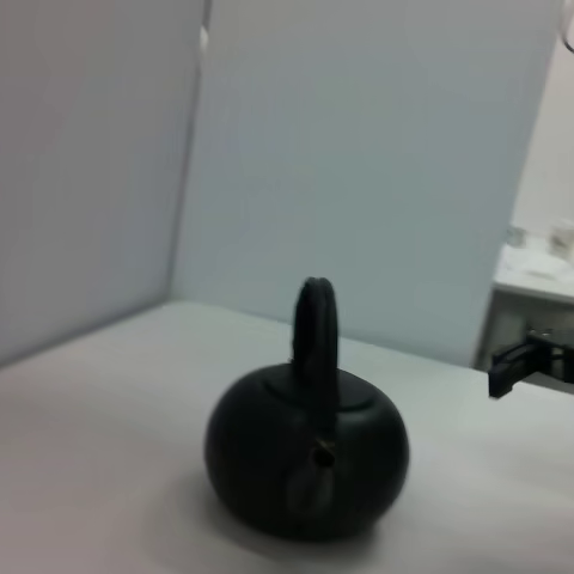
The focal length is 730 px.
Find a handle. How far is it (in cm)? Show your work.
Position in the image: (317, 331)
Edge pixels: (314, 277), (316, 413)
Span in the image = sqrt((316 - 314)^2 + (413 - 277)^2) = 136 px
Actual span: about 8.3 cm
Distance = focal length * actual span / span in the image = 730 * 8.3 / 136 = 44.6 cm
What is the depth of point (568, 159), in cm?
259.2
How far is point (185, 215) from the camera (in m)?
0.94
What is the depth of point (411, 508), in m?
0.51
